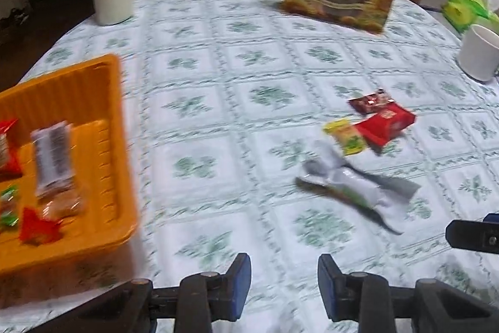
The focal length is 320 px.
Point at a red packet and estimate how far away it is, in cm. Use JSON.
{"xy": [387, 123], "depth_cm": 32.9}
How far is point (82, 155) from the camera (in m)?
0.279
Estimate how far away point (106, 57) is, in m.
0.271
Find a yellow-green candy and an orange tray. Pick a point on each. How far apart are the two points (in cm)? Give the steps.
Yellow-green candy: pixel (347, 135), depth: about 32.8 cm
Orange tray: pixel (118, 118), depth: about 23.0 cm
Offset in the image plane: about 20.3 cm
Depth offset = 32.8 - 23.0 = 9.8 cm
Total distance = sqrt(offset in the image plane^2 + depth offset^2) = sqrt(20.3^2 + 9.8^2) = 22.5 cm
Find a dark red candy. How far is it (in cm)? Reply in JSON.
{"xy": [373, 101], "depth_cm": 36.3}
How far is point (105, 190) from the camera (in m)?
0.262
